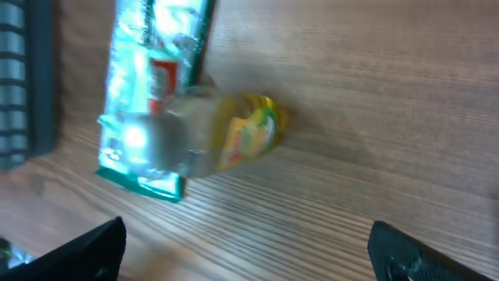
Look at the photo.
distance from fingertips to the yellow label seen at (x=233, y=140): 3.1 in
